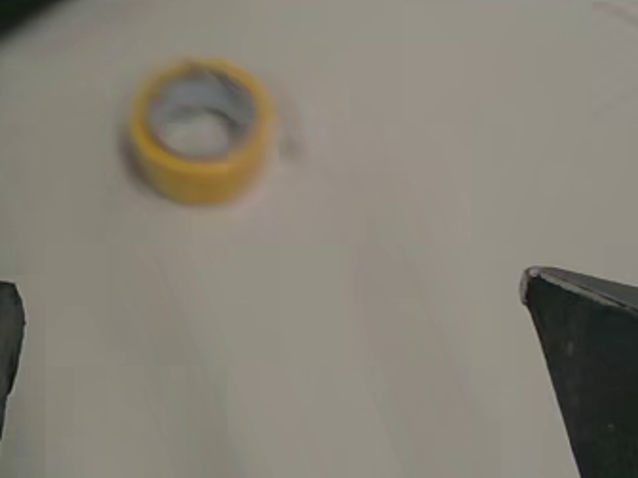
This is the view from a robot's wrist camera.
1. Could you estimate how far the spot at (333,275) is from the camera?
About 22.6 centimetres from the camera.
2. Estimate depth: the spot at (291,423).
The depth is 20.1 centimetres.
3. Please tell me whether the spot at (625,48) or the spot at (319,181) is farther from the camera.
The spot at (625,48), it's more distant.
